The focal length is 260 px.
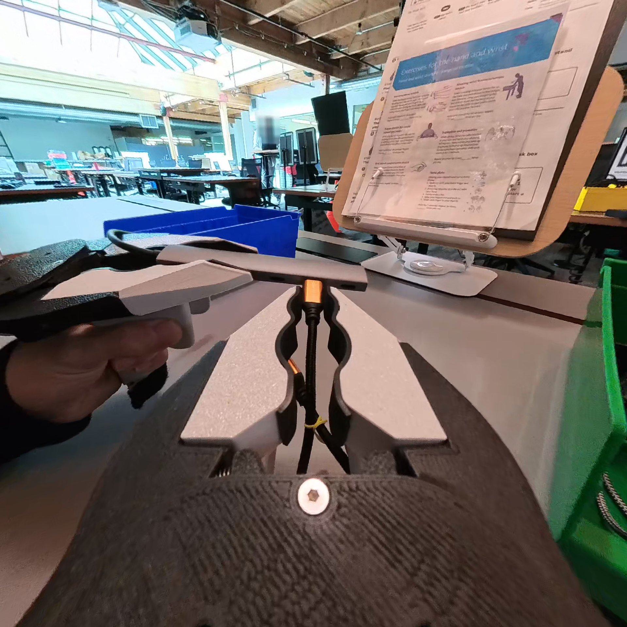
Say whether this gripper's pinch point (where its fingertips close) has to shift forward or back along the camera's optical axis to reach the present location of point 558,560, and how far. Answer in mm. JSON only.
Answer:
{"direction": "back", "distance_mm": 107}

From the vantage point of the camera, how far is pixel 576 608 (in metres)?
0.04

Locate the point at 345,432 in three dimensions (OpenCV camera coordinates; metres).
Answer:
(0.009, 0.033, 0.073)

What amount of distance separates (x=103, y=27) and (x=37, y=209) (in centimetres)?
595.7

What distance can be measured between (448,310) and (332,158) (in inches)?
77.02

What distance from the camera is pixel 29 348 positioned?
159 mm

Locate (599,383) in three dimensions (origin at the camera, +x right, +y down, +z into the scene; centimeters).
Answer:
(14.1, 3.5, 13.0)

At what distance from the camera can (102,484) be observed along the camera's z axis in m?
0.06

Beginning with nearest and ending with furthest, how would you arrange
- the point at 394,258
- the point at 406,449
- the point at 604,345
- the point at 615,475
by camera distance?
1. the point at 406,449
2. the point at 604,345
3. the point at 615,475
4. the point at 394,258

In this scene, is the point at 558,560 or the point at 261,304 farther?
the point at 261,304

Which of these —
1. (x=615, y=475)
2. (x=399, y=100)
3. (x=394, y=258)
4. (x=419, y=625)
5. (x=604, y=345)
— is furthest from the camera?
(x=394, y=258)

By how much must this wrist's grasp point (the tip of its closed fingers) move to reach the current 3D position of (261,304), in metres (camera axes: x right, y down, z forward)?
(-0.081, 0.001, 0.254)

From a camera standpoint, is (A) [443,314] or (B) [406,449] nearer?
(B) [406,449]

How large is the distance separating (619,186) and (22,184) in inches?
184.32

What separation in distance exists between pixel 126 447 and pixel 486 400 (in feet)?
0.90

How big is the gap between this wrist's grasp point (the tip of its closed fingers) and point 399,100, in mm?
469

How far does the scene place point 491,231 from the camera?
34.0cm

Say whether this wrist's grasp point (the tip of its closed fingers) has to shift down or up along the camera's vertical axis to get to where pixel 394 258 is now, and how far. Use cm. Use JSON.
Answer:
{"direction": "up", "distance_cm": 11.0}

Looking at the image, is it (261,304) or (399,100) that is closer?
(261,304)

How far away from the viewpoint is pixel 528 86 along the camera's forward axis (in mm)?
343

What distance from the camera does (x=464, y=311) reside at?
385 millimetres

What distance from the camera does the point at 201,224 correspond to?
583 mm

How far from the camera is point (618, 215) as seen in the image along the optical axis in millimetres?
1093

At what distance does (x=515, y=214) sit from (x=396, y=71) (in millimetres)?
328

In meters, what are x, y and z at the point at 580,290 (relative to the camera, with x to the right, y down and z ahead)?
(0.454, -0.039, 0.447)

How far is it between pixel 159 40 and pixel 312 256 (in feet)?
23.18

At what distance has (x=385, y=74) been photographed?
461 mm
